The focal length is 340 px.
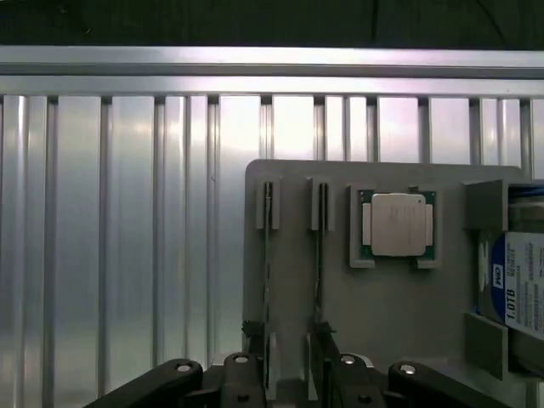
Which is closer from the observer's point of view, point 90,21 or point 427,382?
point 427,382

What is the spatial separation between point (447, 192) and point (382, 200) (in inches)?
2.18

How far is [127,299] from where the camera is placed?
0.24 m

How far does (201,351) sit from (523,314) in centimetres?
20.8

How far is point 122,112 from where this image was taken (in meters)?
0.25

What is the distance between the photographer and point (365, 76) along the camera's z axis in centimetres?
25.6

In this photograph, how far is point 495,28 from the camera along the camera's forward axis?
3.722 ft

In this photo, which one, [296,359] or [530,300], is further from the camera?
[296,359]

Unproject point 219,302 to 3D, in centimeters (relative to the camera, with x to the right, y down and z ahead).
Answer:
(-3.7, 6.8, 24.2)

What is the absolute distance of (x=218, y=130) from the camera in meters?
0.25

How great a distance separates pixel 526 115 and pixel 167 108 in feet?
0.91

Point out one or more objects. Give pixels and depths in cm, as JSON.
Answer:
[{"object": "square silver processor chip", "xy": [396, 223], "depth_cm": 22.9}, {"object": "hard drive", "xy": [513, 290], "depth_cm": 20.2}, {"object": "grey holder", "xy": [382, 314], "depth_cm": 23.9}, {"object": "table", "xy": [127, 238], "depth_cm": 24.3}]

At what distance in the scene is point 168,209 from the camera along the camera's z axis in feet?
0.80

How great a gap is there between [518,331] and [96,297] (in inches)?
10.95

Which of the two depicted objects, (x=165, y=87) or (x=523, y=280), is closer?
(x=523, y=280)

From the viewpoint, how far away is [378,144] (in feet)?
0.82

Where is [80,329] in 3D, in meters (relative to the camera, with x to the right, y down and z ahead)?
(-0.138, 0.088, 0.239)

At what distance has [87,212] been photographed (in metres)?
0.24
